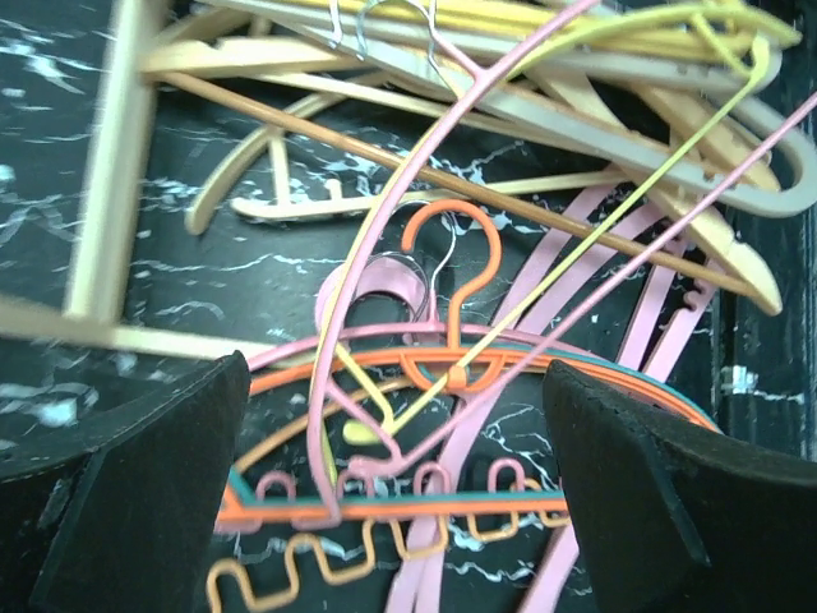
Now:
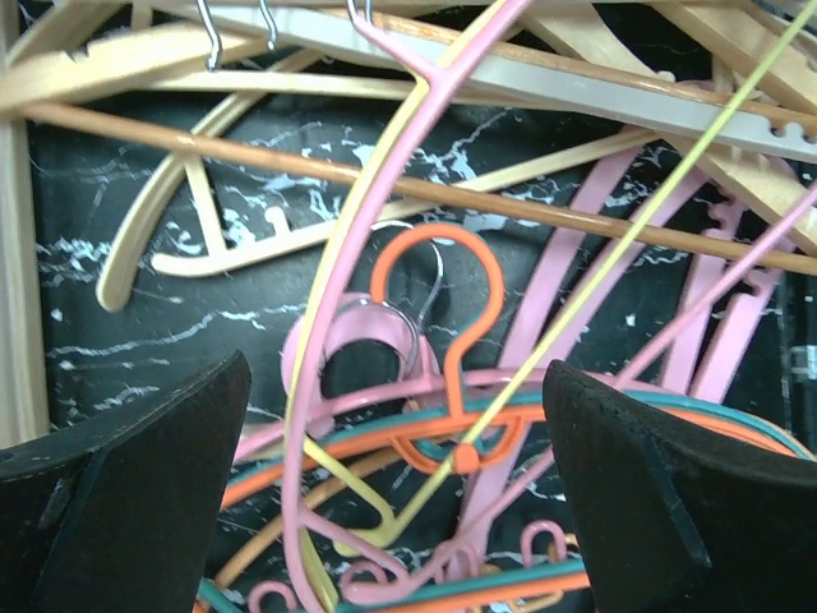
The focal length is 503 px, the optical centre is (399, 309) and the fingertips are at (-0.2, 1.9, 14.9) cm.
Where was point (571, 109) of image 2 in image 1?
[563, 143]
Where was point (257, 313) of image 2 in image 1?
[302, 260]
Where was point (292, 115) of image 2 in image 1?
[355, 119]
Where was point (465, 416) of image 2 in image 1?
[459, 348]
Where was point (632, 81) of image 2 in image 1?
[609, 128]
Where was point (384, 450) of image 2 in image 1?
[391, 370]
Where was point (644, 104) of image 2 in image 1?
[615, 145]
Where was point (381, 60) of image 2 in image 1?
[431, 88]
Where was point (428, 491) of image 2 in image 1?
[423, 401]
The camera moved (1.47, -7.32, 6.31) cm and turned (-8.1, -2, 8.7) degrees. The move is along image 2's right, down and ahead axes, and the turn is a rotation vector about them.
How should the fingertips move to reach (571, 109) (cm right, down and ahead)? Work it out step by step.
In image 1: (563, 143)
Lens distortion: small
With the camera's turn undone = (563, 143) rotated by (8.1, 2, -8.7) degrees = (559, 31)
Disparity in y = 31 - 109 = -78 px
Pixels from centre = 31 - 309 = -278 px
Depth = (focal length · move down - pixels from centre · move ahead) / disparity = (503 · (-7.32) - (-278) · 6.31) / (-78) = (-3681.96 - (-1754.18)) / (-78) = -1927.78 / (-78) = 24.7 cm
Right of the camera ≈ 8.5 cm
Down from the camera ≈ -10.0 cm
Offset = (right, down, depth) - fingertips = (8.5, -10.0, 24.7) - (-0.2, 1.9, 14.9) = (8.7, -11.9, 9.8) cm
If I closed now, would that point be between the fingertips? no
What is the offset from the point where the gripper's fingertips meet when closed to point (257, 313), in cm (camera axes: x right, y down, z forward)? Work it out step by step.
In image 1: (302, 260)
Lens distortion: small
With the camera's turn undone = (302, 260) rotated by (8.1, 2, -8.7) degrees = (306, 202)
Disparity in y = 202 - 313 = -111 px
Pixels from centre = 202 - 309 = -107 px
Depth = (focal length · move down - pixels from centre · move ahead) / disparity = (503 · (-7.32) - (-107) · 6.31) / (-111) = (-3681.96 - (-675.17)) / (-111) = -3006.79 / (-111) = 27.1 cm
Right of the camera = (x - centre x) · depth / focal length = (257 - 399) · 27.1 / 503 = -7.7 cm
Down from the camera = (y - centre y) · depth / focal length = (313 - 309) · 27.1 / 503 = 0.2 cm
Offset = (right, down, depth) - fingertips = (-7.7, 0.2, 27.1) - (-0.2, 1.9, 14.9) = (-7.5, -1.7, 12.2) cm
If I closed now, would that point be between the fingertips? no
